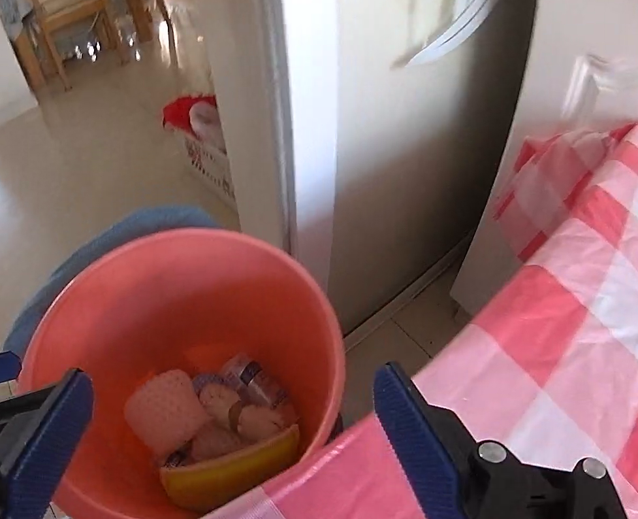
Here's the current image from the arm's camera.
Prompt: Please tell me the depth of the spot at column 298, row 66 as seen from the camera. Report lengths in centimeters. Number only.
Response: 26.8

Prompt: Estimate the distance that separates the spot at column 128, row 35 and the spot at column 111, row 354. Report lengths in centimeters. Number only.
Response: 238.1

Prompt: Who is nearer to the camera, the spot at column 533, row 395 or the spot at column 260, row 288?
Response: spot at column 533, row 395

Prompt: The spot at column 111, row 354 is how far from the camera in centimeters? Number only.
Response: 31.4

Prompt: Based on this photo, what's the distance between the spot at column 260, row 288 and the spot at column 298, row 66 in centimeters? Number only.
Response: 17.2

